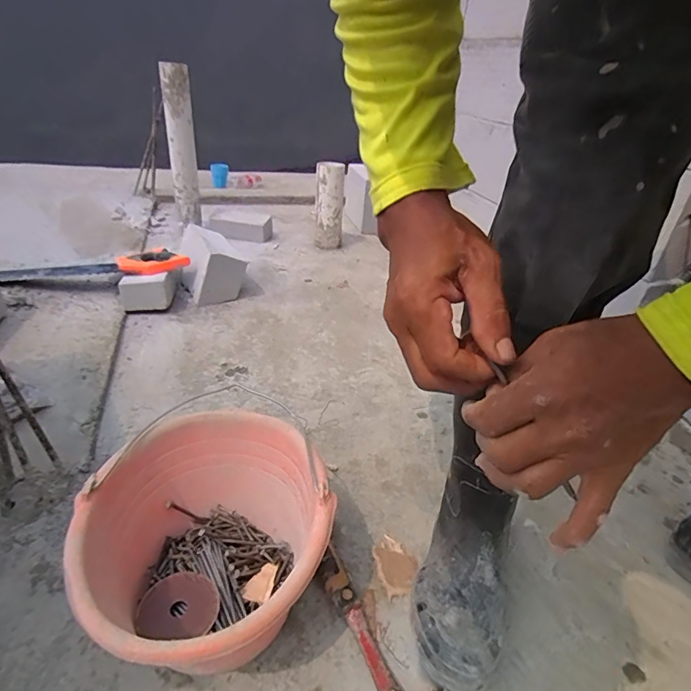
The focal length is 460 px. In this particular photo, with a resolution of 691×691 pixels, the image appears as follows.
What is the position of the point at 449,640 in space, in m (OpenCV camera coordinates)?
(0.102, 0.288, 0.452)

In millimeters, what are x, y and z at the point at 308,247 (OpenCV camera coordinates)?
(-125, -330, 1566)

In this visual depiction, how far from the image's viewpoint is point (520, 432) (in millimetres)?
268

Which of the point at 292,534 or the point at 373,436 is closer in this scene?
the point at 292,534

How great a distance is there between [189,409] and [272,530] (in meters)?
0.332

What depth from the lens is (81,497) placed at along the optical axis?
16.12 inches

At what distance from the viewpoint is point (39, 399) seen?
2.491 feet

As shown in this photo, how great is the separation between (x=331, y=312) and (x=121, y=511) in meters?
0.778

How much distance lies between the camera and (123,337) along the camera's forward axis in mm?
995

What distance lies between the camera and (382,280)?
4.566 feet

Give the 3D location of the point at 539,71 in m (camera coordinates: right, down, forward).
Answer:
(0.135, -0.191, 0.324)

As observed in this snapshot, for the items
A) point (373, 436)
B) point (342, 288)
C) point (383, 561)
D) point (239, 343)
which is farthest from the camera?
point (342, 288)

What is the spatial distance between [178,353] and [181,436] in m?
0.480

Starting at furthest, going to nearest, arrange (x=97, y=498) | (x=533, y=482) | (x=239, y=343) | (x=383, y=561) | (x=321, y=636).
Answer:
(x=239, y=343) → (x=383, y=561) → (x=321, y=636) → (x=97, y=498) → (x=533, y=482)

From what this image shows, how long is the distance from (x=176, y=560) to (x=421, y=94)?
510 mm

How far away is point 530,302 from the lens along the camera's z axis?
34.8 centimetres

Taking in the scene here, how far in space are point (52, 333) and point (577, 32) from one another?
3.357 feet

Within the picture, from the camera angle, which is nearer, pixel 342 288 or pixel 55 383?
pixel 55 383

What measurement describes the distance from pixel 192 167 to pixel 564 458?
4.772 feet

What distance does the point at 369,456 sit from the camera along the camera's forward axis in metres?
0.719

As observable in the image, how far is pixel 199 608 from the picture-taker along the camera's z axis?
0.461 meters

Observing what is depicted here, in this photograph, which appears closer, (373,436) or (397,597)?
(397,597)

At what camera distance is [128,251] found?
1420 mm
